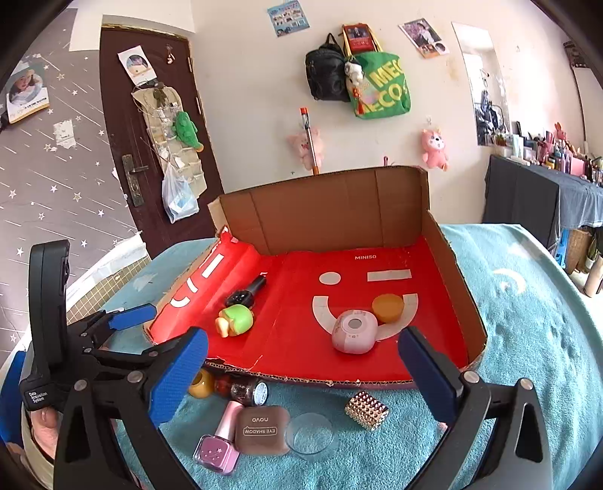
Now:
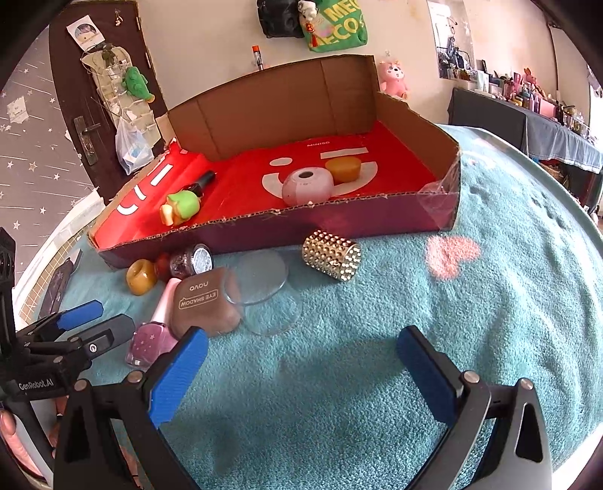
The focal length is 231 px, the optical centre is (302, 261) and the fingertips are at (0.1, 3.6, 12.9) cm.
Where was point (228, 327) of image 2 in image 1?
[282, 453]
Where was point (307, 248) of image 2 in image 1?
[349, 408]
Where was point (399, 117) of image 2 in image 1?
[441, 252]
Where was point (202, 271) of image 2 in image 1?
[260, 403]
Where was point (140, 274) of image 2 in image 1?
[200, 383]
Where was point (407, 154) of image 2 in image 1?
[446, 299]
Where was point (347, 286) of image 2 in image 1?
[374, 433]
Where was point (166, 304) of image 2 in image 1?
[229, 423]
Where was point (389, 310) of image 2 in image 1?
[400, 454]
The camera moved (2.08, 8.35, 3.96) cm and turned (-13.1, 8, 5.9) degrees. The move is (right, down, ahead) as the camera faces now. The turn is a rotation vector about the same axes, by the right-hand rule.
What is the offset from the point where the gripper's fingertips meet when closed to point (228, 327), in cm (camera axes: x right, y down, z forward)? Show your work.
Match in image 1: (282, 453)
Lens distortion: too large to triangulate
Depth: about 12.8 cm
Right of the camera: about -4.4 cm
Down from the camera: about 3.9 cm
From the fingertips = (right, down, depth) - fingertips = (-4.4, 3.9, 12.8) - (0.1, 3.6, 12.9) = (-4.5, 0.3, -0.1) cm
Between the fingers? maybe
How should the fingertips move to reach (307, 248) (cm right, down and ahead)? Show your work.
Match in image 1: (349, 408)
Lens distortion: too large to triangulate
Depth: about 14.3 cm
Right of the camera = (x - centre x) * depth / focal length = (307 - 302) * 14.3 / 231 = 0.3 cm
Down from the camera = (y - centre y) * depth / focal length = (248 - 261) * 14.3 / 231 = -0.8 cm
From the fingertips = (right, down, depth) - fingertips = (0.3, -0.8, 14.3) - (0.1, 3.6, 12.9) = (0.2, -4.4, 1.4) cm
Between the fingers? no
